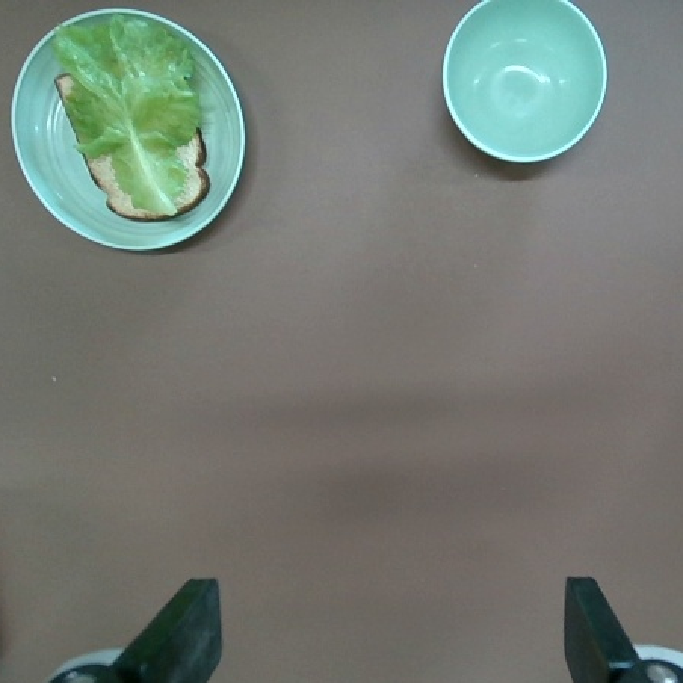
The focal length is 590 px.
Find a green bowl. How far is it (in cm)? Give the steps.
Location: (525, 64)
Opposite edges: (443, 80), (606, 80)
Apparent size = 606 − 443 = 163 px
True size ≈ 13.3 cm
Distance = focal length × true size ÷ apparent size = 590 × 13.3 ÷ 163 = 48.1 cm
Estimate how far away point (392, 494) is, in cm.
58.2
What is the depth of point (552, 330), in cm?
56.0
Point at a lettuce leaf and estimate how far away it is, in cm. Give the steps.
Location: (132, 105)
Opposite edges: (74, 128), (198, 103)
Apparent size = √((198 − 74)² + (128 − 103)²) = 126 px
True size ≈ 11.2 cm
Distance = focal length × true size ÷ apparent size = 590 × 11.2 ÷ 126 = 52.4 cm
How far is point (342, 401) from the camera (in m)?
0.566
